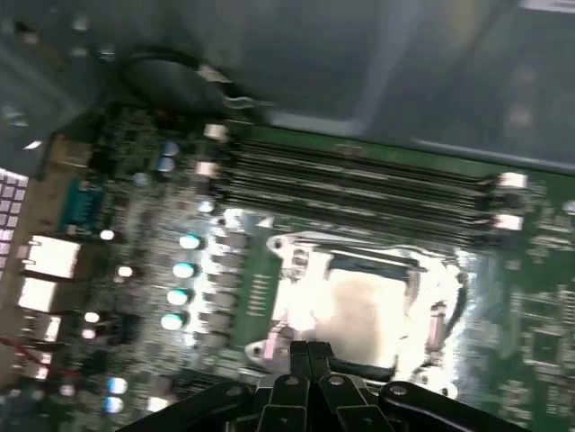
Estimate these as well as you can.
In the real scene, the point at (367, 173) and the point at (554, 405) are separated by 14.6 centimeters, point to point.
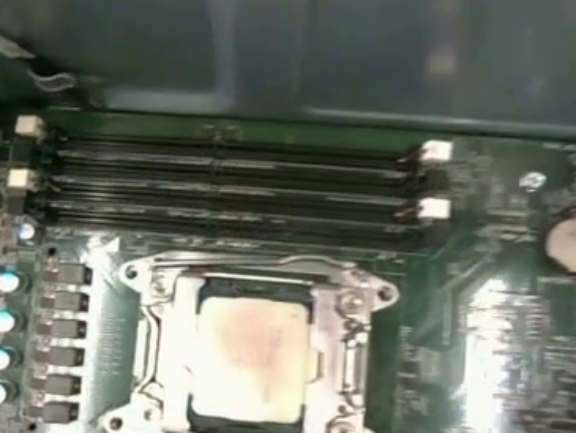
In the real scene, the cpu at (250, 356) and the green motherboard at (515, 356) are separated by 9.7 centimeters, point to point.
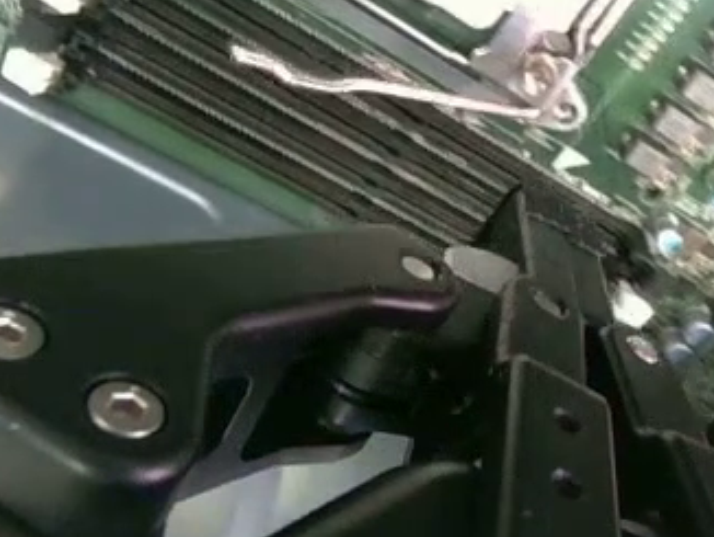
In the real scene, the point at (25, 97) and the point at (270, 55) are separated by 5.8 centimeters, point to point.
